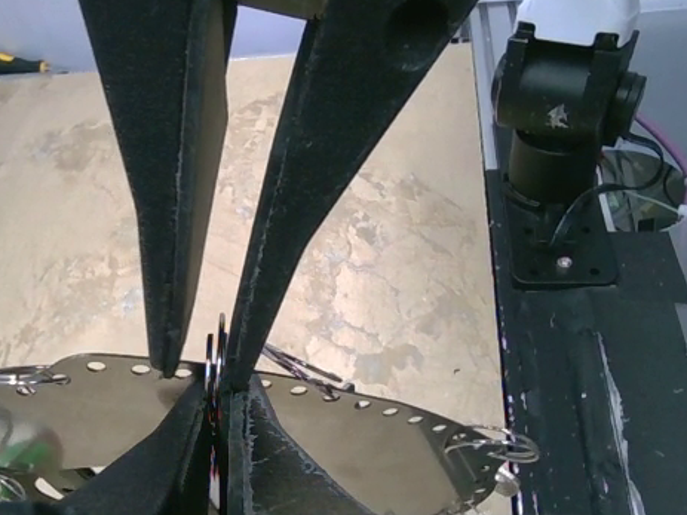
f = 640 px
* **sensor-to-pixel (505, 116) distance:** 443 millimetres
* **sensor-to-pixel (618, 365) distance:** 430 millimetres
* **sensor-to-pixel (58, 454) distance:** 143 millimetres
* **sensor-to-pixel (557, 269) distance:** 480 millimetres
* **sensor-to-pixel (244, 241) distance:** 543 millimetres
* **sensor-to-pixel (180, 230) distance:** 100 millimetres
* **pixel (546, 183) range from camera:** 489 millimetres
* **distance from pixel (180, 230) to pixel (505, 116):** 378 millimetres
